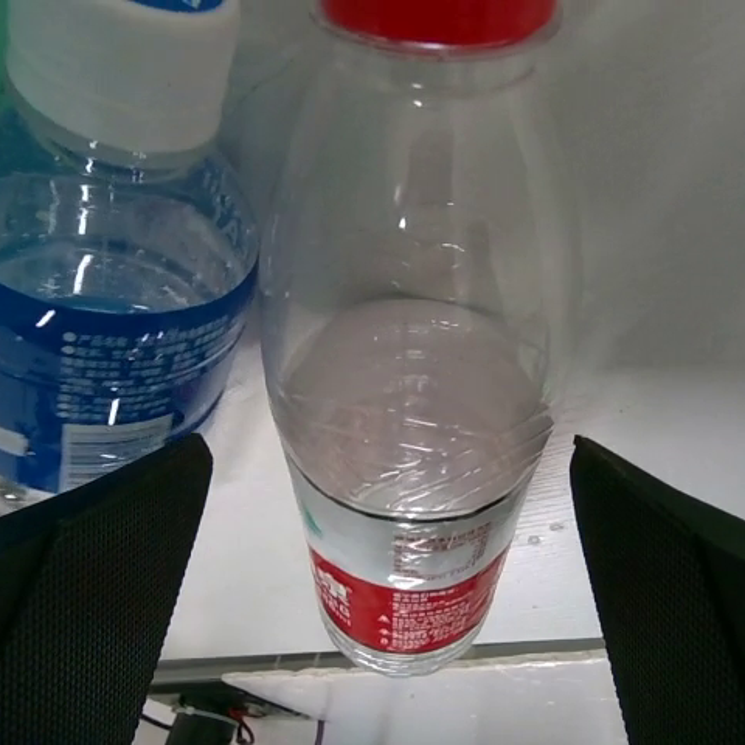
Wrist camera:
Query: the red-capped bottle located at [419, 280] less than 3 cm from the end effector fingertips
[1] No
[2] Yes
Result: 1
